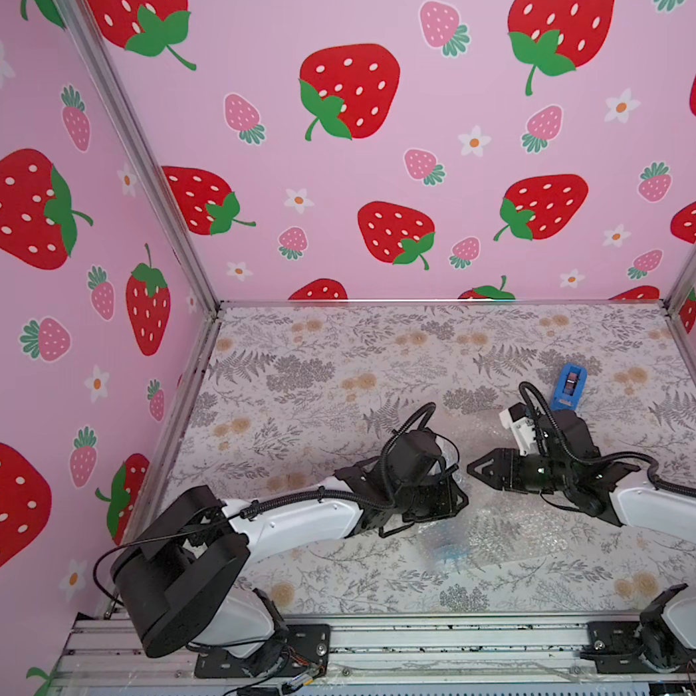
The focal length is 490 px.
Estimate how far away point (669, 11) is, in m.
0.787
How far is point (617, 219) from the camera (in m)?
1.097
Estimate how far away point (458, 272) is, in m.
1.204
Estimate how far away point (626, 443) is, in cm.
99.0
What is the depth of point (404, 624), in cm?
78.8
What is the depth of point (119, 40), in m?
0.808
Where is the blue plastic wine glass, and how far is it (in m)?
(445, 547), 0.782 m
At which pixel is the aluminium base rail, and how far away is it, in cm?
(377, 666), 74.5 cm
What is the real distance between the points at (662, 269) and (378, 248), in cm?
70.2
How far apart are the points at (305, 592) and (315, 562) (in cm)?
5.0
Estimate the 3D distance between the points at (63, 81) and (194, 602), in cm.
81.8
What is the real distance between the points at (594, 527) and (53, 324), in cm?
95.4
